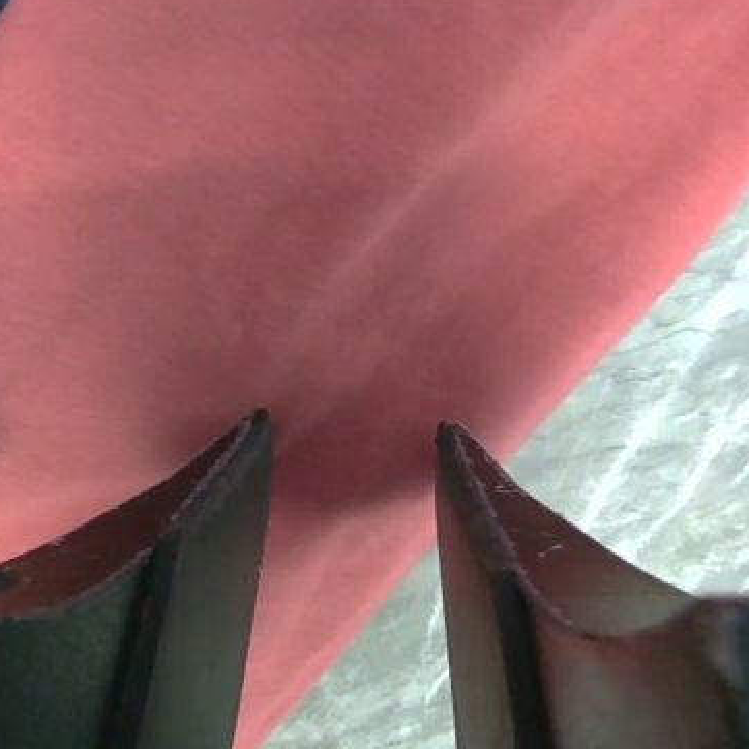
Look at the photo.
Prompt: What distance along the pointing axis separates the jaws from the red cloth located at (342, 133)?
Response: Approximately 1.0in.

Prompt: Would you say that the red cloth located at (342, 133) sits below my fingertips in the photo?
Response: No.

